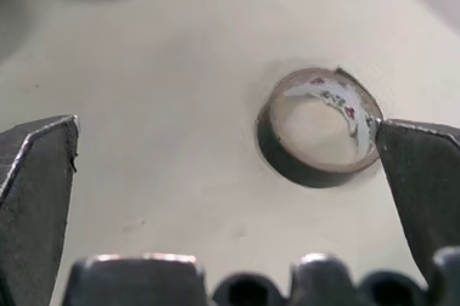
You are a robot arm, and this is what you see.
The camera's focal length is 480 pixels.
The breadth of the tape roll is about 1.9 inches.
